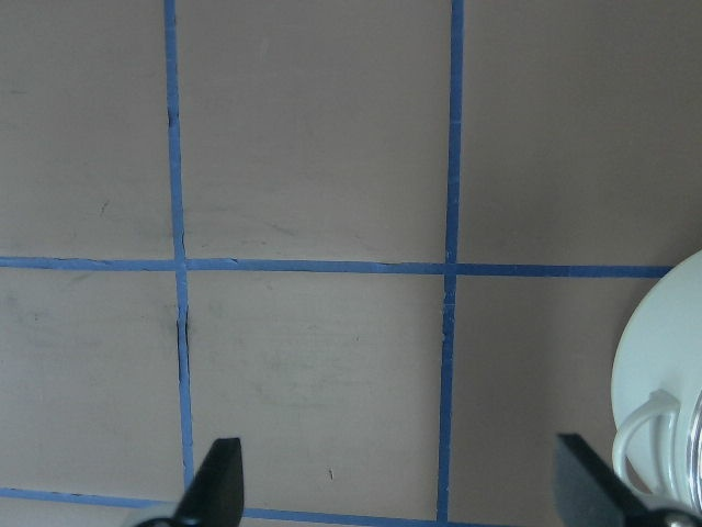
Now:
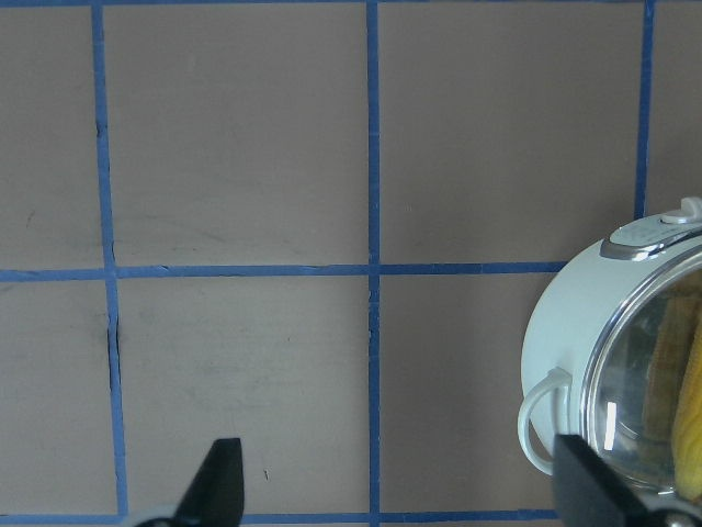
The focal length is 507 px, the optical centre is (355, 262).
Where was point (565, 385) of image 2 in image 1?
[671, 413]
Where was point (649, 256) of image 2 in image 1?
out of view
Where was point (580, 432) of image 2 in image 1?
[688, 469]
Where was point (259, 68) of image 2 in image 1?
[334, 52]
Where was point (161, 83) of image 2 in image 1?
[233, 70]
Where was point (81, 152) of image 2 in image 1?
[153, 141]
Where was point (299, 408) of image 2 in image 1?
[367, 410]
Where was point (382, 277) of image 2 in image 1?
[458, 277]
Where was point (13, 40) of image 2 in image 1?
[88, 27]
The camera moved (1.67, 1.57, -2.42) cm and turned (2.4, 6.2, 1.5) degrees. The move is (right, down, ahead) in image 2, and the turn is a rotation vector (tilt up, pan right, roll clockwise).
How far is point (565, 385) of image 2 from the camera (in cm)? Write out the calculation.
In image 1: (671, 413)
Lens distortion: small
Corrected for the turn = (671, 413) rotated by (-2.4, -6.2, -1.5) degrees = (607, 419)
Parallax in x = 607 − 565 = 42 px
Pixels from centre = 607 − 355 = 252 px
Depth = (focal length × move right − pixels from centre × move ahead) ÷ parallax = (507 × 1.67 − 252 × (-2.42)) ÷ 42 = (846.69 − (-609.84)) ÷ 42 = 1456.53 ÷ 42 = 34.7 cm
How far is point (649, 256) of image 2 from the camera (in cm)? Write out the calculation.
In image 1: out of view, so can't triangulate
Depth ≈ 34.2 cm
